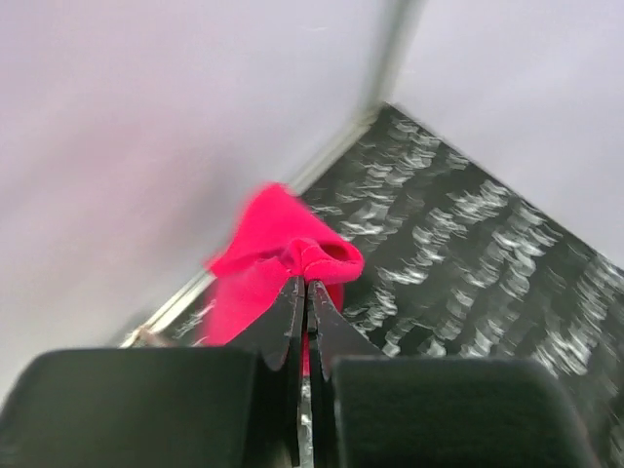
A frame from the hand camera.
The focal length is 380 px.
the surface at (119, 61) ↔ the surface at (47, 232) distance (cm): 16.7
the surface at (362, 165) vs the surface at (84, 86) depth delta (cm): 42.5
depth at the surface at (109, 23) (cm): 25.5
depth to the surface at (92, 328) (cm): 50.4
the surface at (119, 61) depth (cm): 27.9
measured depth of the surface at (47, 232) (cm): 33.6
